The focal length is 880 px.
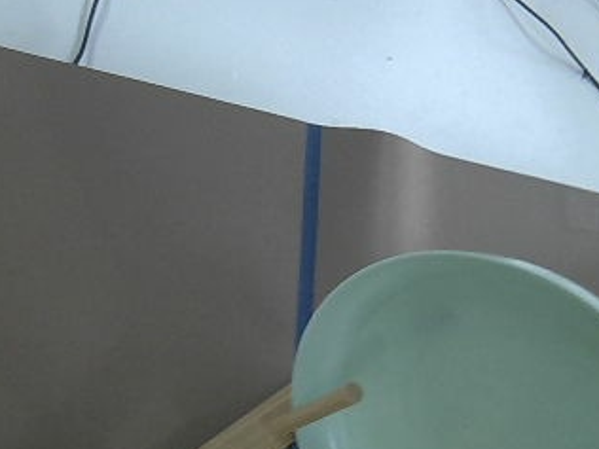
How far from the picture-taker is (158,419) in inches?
18.59

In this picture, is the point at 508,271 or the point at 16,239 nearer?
the point at 508,271

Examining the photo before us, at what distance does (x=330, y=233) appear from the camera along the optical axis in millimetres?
550

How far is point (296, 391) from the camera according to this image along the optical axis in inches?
15.56

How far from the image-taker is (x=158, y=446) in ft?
1.534

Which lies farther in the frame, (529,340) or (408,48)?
(408,48)

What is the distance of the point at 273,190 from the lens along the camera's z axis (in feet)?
1.792

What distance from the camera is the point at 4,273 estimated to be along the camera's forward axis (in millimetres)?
469

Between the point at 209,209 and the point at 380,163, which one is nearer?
the point at 209,209

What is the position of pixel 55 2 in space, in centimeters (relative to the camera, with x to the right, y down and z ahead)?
(-17.5, -15.9, 65.5)

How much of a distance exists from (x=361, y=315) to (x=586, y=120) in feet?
1.741

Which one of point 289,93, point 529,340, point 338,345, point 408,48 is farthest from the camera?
point 408,48

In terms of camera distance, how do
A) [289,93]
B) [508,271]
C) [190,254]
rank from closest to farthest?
[508,271] → [190,254] → [289,93]

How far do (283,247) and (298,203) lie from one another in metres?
0.032

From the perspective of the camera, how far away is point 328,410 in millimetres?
353

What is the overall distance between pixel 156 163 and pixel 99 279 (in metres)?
0.079

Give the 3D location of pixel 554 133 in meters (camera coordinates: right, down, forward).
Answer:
(0.235, -0.084, 0.804)

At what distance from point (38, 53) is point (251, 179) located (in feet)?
0.659

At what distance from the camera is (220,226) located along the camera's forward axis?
52.5 centimetres

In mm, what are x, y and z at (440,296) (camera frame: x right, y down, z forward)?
(57, 29, 354)

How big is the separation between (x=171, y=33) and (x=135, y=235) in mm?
236

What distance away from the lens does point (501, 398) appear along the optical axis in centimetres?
36.4
